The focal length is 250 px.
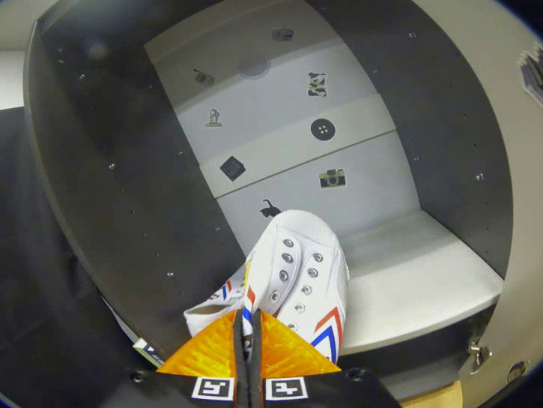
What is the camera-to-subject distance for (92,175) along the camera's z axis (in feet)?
0.641

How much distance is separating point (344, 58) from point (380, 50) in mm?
112

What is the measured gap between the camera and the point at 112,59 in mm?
271

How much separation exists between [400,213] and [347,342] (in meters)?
0.263

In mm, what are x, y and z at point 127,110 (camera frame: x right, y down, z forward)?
(-197, -153, 277)

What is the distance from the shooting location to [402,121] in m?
0.290

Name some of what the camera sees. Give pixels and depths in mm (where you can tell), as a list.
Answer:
- shelf (418, 286): 199 mm
- hinge (477, 355)
- cabinet (125, 196): 229 mm

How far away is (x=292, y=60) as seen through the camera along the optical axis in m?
0.335

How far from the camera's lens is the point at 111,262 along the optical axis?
181mm

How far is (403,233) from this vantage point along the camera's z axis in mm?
307

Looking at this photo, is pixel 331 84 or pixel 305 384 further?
pixel 331 84

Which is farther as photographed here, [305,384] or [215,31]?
[215,31]

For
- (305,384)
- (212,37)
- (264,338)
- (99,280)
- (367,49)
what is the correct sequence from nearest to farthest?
(305,384)
(264,338)
(99,280)
(367,49)
(212,37)

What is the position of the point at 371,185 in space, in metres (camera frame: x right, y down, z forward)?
(0.157, -0.034, 0.360)

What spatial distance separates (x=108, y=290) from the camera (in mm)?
167

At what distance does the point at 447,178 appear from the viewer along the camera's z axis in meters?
0.225

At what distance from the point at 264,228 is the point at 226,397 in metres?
0.358

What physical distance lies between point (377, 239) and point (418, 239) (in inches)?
2.60
